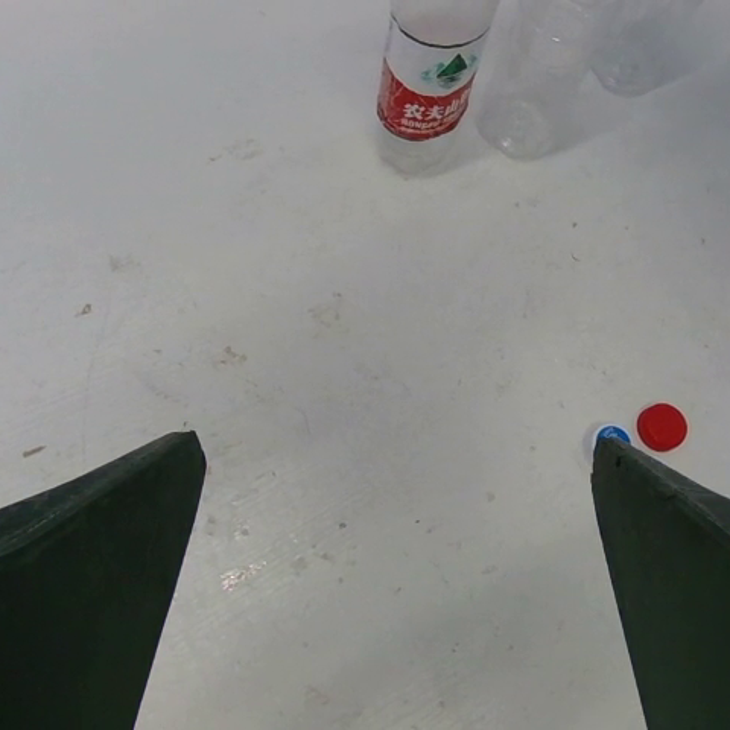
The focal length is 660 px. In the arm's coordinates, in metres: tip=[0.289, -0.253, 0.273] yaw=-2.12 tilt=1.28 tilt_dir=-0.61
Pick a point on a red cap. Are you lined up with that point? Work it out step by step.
Red cap: at (663, 428)
Going straight down, the gripper lands at: (329, 566)
Gap right in the image ~ 0.219 m
Gap up in the image ~ 0.095 m
Image right, in the arm's axes = (cos(yaw), sin(yaw)) = (cos(-2.12), sin(-2.12)) = (-0.522, -0.853)
Image up, in the arm's axes = (-sin(yaw), cos(yaw)) = (0.853, -0.522)
Move = gap right * image right + gap up * image up = 0.219 * (-0.522, -0.853) + 0.095 * (0.853, -0.522) = (-0.033, -0.236) m
New position = tip + move = (0.289, -0.253) + (-0.033, -0.236) = (0.256, -0.489) m
Distance to move = sqrt((-0.033)**2 + (-0.236)**2) = 0.238 m
Lined up (within 0.02 m)? 0.238 >= 0.02, so no
